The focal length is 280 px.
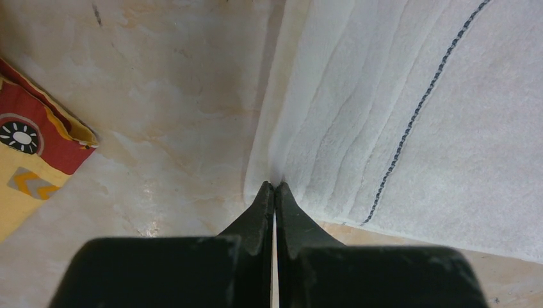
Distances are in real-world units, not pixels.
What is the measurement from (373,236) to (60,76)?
0.199m

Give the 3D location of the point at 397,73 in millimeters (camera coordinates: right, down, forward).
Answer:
(57, -38, 129)

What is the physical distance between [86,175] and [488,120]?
0.222 metres

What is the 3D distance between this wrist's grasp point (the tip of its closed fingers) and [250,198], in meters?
0.026

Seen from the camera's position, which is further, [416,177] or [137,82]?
[416,177]

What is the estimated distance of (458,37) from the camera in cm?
12.1

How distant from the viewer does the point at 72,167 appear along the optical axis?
14.7 centimetres

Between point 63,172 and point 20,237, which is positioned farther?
point 20,237

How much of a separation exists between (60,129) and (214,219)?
0.096 meters

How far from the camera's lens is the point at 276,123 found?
0.470ft

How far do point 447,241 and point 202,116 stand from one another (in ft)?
0.590

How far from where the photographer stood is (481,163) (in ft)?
0.506

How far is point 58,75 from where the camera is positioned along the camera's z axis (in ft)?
0.424

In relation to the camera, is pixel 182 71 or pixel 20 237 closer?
pixel 182 71

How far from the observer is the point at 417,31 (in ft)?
0.393

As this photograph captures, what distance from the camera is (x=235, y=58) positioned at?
127mm

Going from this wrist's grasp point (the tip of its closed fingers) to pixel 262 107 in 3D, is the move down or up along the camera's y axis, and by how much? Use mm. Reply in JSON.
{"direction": "up", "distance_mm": 43}

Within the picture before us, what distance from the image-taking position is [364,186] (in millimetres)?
162

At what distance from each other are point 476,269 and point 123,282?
0.837ft

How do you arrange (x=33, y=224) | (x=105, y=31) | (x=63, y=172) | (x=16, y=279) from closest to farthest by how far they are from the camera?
1. (x=105, y=31)
2. (x=63, y=172)
3. (x=33, y=224)
4. (x=16, y=279)

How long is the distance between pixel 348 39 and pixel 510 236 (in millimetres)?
179

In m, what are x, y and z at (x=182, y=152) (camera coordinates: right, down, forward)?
(-0.051, -0.001, 0.152)

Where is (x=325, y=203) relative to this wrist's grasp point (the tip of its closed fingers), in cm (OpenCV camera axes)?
(3.0, 1.0, 1.8)

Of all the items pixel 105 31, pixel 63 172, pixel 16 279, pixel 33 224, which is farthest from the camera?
pixel 16 279

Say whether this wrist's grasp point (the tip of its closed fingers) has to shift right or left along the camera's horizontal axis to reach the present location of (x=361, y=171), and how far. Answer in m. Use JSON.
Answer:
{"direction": "right", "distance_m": 0.048}

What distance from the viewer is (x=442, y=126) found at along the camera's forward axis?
0.142 metres

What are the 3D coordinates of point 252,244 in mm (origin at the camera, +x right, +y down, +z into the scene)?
(-6, 24, 72)
